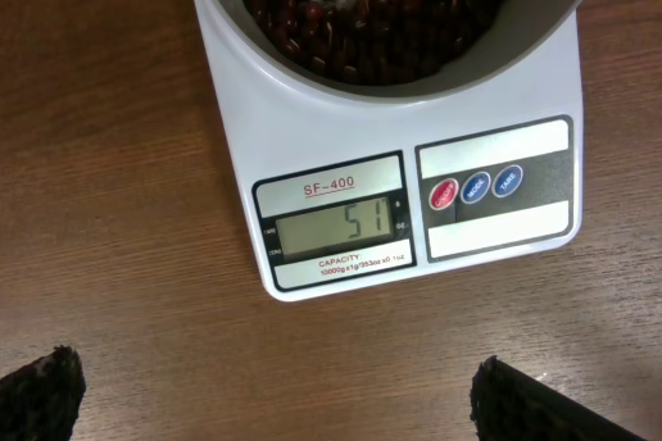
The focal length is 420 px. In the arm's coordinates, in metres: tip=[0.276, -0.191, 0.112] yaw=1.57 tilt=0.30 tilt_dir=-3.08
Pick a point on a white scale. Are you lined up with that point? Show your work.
White scale: pixel (502, 224)
Going straight down, the gripper lands at: (288, 269)
Offset right in the picture ~ 0.099 m
Offset up in the picture ~ 0.023 m
Picture right, in the arm's axes = (cos(yaw), sin(yaw)) = (cos(1.57), sin(1.57)) = (0.001, 1.000)
Picture up, in the arm's axes = (-sin(yaw), cos(yaw)) = (-1.000, 0.001)
Move = offset right * picture right + offset up * picture up = 0.099 * (0.001, 1.000) + 0.023 * (-1.000, 0.001) = (-0.023, 0.099) m
Goal = tip + move = (0.276, -0.191) + (-0.023, 0.099) = (0.253, -0.092) m
Length of the move = sqrt((-0.023)**2 + 0.099**2) = 0.102 m
Lined up (within 0.02 m)? 0.102 >= 0.02, so no
